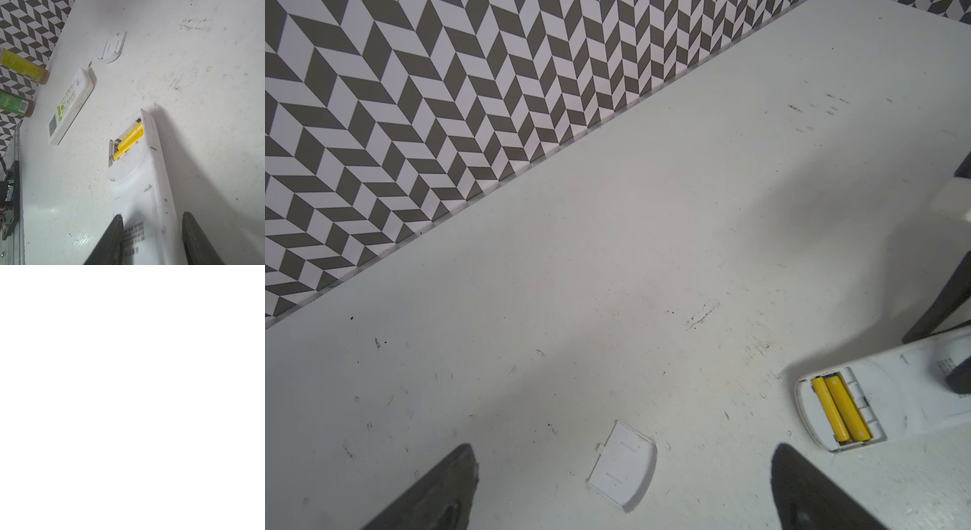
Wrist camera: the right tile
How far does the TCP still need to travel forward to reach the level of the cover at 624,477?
3.3 inches

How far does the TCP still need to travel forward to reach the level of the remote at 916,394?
4.1 inches

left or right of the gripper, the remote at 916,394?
right

